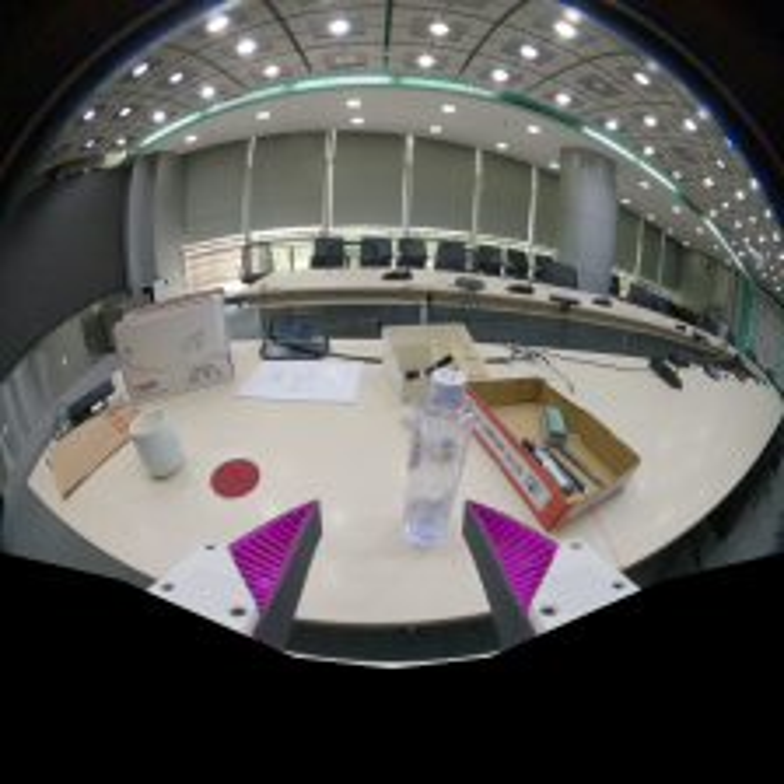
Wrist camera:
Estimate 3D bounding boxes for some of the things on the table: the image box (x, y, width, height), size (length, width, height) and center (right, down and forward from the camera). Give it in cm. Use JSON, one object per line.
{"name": "clear plastic bottle", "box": [402, 368, 74, 178], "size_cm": [5.5, 3.7, 23.3], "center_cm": [4.1, 9.7, 31.2]}

